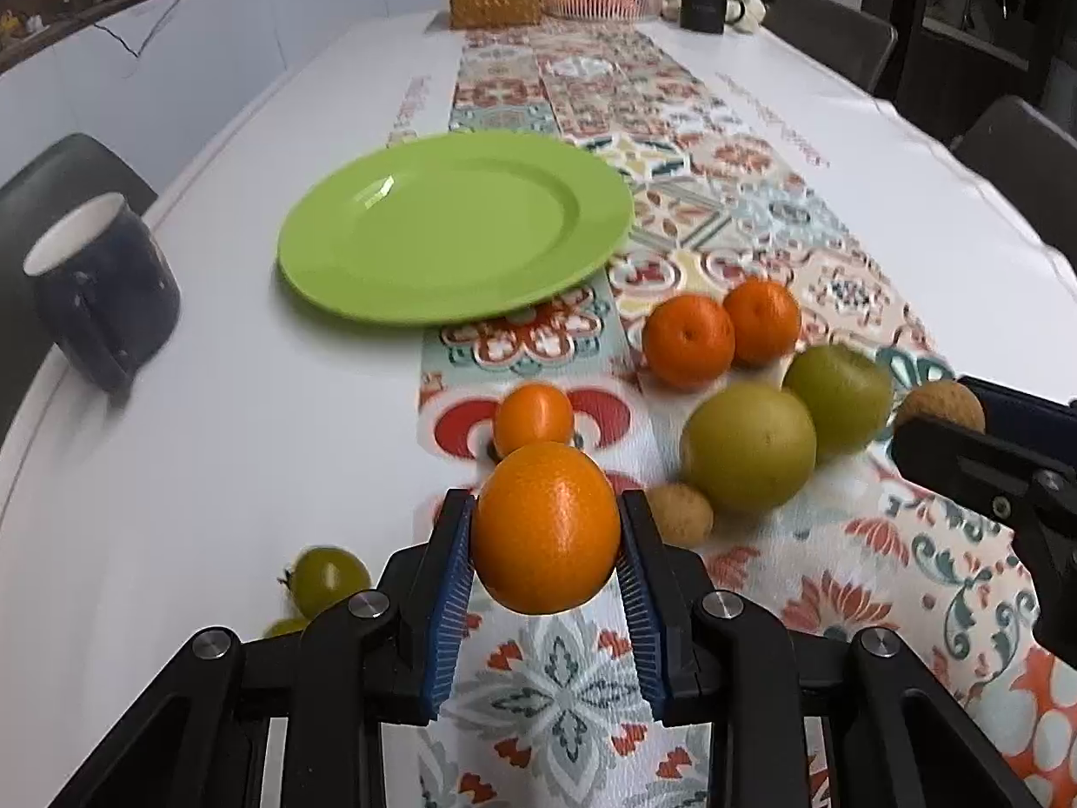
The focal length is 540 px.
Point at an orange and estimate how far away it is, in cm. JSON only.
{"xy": [542, 545], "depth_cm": 10.0}
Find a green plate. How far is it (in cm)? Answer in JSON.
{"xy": [451, 227], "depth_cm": 32.3}
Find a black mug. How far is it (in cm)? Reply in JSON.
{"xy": [98, 275], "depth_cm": 20.7}
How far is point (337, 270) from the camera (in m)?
0.286
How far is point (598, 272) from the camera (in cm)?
29.7
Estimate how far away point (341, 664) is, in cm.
6.4
